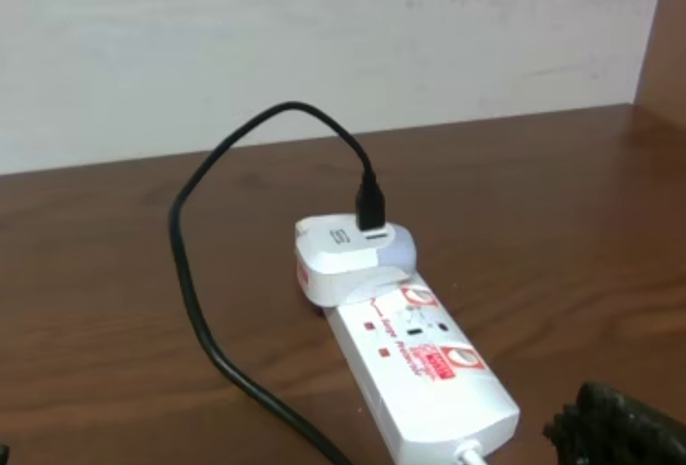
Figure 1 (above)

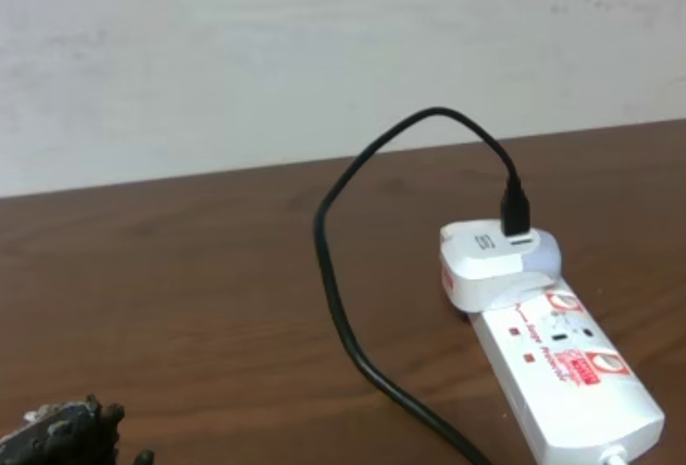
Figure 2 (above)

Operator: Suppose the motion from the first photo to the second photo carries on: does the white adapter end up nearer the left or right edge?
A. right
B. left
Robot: A
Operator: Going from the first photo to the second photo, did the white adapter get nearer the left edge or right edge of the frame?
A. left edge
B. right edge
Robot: B
